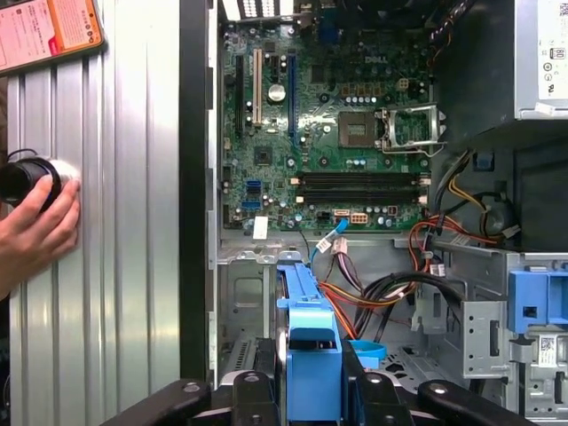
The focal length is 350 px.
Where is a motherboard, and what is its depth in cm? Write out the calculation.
Location: (306, 166)
Endpoints: (324, 229), (327, 39)
Size in pixels = √((327 - 324)² + (229 - 39)²) = 190 px
Actual size ≈ 22.6 cm
Depth = focal length · actual size / size in pixels = 350 · 22.6 / 190 = 41.6 cm
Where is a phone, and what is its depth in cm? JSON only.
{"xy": [42, 31], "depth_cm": 42.4}
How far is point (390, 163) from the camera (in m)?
0.416
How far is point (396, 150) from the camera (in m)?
0.415
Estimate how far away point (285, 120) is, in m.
0.416
